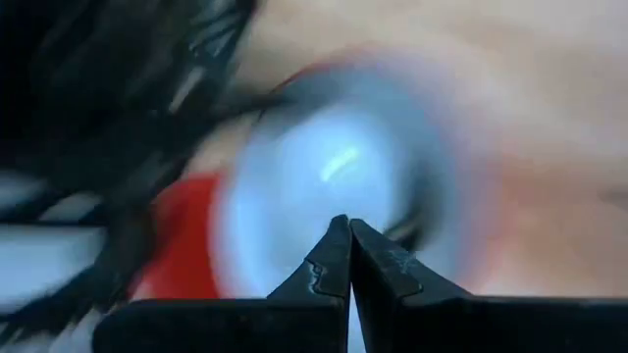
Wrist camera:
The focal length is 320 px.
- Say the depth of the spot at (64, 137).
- Roughly 107 mm.
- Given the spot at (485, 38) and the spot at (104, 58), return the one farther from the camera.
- That's the spot at (485, 38).
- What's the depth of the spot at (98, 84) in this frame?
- I'd estimate 107 mm.
